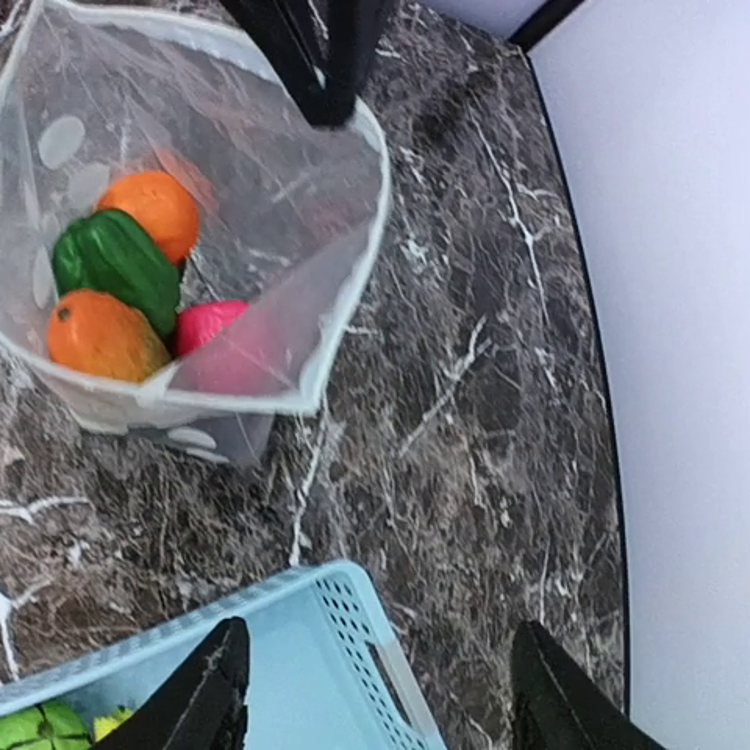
Query: With pixel x increasing to the right, is the image centre's x minus the orange ball at (155, 199)'s x-coordinate positive or negative?
A: positive
B: negative
Result: A
Query: Suppose the orange ball at (155, 199) gets bumped leftward in the photo. Does that move it toward the centre?
A: no
B: yes
Result: A
